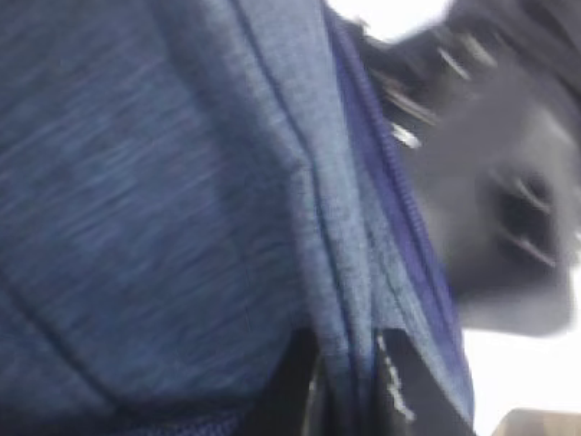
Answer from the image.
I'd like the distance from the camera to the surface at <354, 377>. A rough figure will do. About 4 in.
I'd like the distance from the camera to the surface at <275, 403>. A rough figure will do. About 4 in.
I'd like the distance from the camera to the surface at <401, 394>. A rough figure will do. About 4 in.
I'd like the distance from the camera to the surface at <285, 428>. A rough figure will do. About 3 in.
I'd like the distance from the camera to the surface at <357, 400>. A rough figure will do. About 4 in.
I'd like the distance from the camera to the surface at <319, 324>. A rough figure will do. About 4 in.
